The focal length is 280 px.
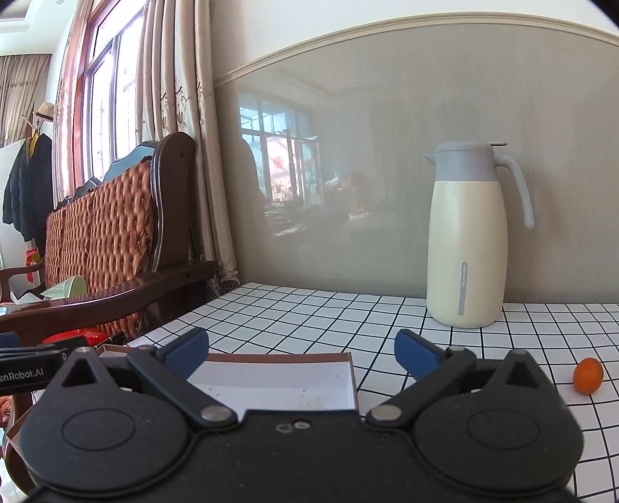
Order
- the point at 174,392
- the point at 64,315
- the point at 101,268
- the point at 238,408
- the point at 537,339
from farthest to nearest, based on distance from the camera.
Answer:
the point at 101,268, the point at 64,315, the point at 537,339, the point at 238,408, the point at 174,392

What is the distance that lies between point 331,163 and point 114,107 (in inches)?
53.86

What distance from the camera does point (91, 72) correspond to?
4.227 ft

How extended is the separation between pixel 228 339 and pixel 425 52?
627 millimetres

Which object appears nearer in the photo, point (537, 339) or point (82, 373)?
point (82, 373)

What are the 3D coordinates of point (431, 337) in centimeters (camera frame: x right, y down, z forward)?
(18.2, 10.5, 37.0)

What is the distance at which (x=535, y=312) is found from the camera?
0.363 metres

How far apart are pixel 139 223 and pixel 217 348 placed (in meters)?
0.407

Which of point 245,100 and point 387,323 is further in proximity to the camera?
point 245,100

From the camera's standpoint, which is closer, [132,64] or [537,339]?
[537,339]

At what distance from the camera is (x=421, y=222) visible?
19.80 inches

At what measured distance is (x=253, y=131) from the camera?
63.6 cm

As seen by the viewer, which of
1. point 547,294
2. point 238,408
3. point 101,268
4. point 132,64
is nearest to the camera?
point 238,408

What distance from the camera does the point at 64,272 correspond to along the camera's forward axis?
1.009 meters

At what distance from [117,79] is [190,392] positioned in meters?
1.773

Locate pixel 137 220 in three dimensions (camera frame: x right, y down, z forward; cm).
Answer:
(-40.3, -10.4, 62.0)

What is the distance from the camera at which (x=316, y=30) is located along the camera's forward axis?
0.501m

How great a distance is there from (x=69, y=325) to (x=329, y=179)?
574mm

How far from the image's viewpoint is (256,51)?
589 mm

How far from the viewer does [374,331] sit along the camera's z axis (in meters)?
0.413

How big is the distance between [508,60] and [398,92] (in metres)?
0.244

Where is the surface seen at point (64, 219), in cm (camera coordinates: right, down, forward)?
(-121.6, -22.1, 109.0)

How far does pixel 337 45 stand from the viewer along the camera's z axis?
0.483 meters
